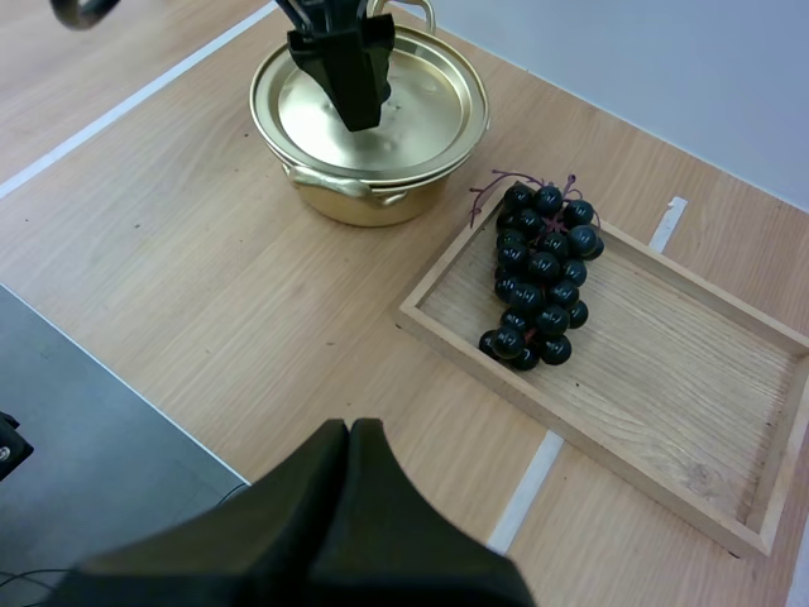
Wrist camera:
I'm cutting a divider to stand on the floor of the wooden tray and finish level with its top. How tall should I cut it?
16 mm.
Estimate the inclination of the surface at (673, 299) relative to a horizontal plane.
3°.
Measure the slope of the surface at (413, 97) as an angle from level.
8°.
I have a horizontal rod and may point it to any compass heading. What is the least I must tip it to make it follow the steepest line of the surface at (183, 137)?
0°.
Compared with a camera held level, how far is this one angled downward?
62°.
